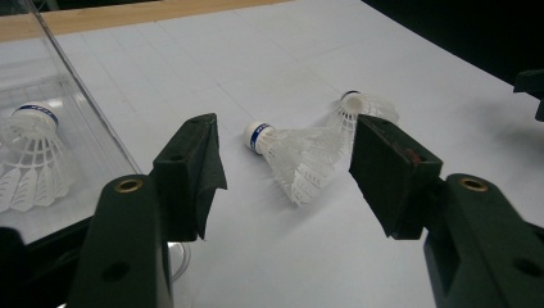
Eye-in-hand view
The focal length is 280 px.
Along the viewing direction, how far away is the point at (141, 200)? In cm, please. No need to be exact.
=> 7 cm
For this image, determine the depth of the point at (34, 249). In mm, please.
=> 63 mm
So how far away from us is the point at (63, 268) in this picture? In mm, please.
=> 64 mm
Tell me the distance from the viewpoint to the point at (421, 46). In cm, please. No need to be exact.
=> 48 cm
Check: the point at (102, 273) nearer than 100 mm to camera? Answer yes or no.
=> yes
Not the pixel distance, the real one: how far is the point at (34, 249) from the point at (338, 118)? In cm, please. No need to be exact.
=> 27 cm
